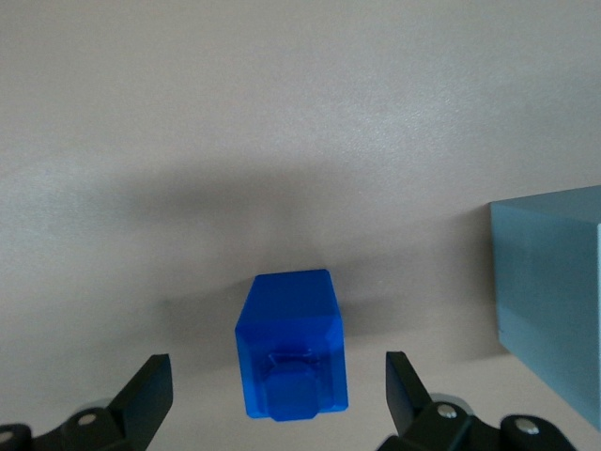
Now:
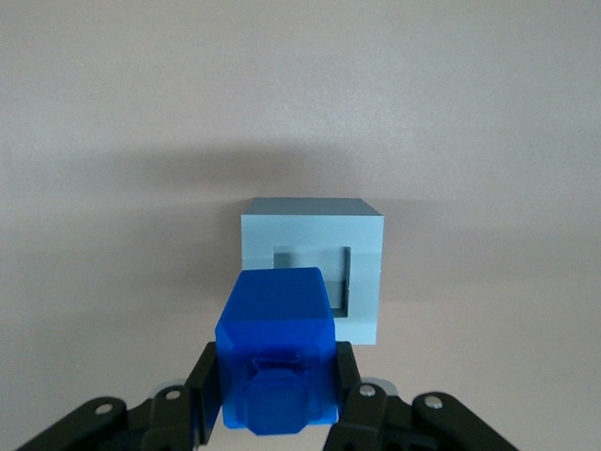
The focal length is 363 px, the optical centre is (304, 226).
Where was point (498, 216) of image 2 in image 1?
out of view
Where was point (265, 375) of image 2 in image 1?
moved
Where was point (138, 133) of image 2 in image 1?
[322, 143]
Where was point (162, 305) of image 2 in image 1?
[370, 376]
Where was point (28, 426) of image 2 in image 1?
out of view
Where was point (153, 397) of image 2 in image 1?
on the gripper
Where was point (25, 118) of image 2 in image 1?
[167, 149]
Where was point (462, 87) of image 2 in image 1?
out of view
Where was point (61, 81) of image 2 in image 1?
[211, 88]
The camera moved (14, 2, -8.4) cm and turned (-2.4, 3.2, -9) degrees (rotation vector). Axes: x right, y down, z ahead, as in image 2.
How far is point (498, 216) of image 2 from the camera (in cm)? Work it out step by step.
Same point in image 1: out of view, so can't triangulate
Depth ≈ 31.2 cm
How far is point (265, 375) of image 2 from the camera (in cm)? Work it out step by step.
Same point in image 1: it moved, so can't triangulate
Depth ≈ 13.0 cm
